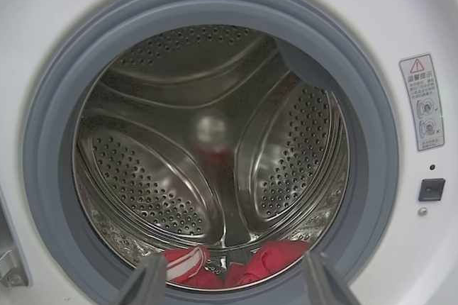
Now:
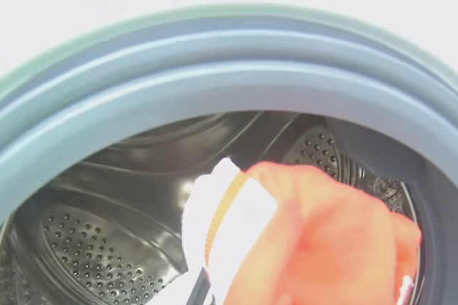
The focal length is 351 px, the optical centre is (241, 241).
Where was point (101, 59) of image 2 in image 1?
out of view
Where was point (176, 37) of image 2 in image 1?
out of view
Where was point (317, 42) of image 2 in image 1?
out of view
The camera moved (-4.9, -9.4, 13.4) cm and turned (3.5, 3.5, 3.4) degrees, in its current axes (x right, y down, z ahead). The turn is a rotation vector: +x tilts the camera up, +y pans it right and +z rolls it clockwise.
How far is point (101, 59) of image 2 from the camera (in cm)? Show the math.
Same point in image 1: out of view, so can't triangulate
Estimated depth ≈ 12.1 cm
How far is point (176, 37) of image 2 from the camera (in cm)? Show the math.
Same point in image 1: out of view, so can't triangulate
Estimated depth ≈ 12.2 cm
